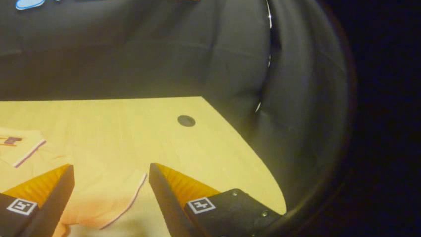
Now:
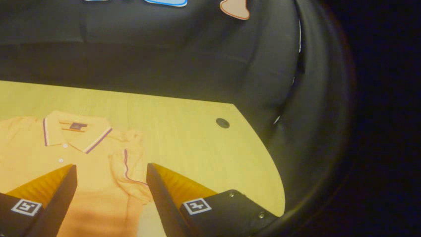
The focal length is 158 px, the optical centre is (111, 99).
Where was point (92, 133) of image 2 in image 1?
[24, 147]
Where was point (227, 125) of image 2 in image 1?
[192, 122]
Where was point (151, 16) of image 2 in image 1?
[85, 13]
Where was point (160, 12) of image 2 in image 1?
[93, 7]
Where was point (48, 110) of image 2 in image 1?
out of view
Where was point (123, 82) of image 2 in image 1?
[66, 89]
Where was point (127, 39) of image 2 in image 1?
[62, 42]
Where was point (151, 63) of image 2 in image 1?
[92, 64]
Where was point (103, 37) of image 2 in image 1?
[38, 44]
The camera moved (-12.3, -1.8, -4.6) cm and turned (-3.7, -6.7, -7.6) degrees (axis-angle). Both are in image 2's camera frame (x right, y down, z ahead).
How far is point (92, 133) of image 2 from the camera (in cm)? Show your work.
Match in image 1: (24, 147)
Lens distortion: too large to triangulate
Depth ≈ 36.4 cm
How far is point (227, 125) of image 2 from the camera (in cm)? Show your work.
Match in image 1: (192, 122)
Lens distortion: too large to triangulate
Depth ≈ 41.4 cm
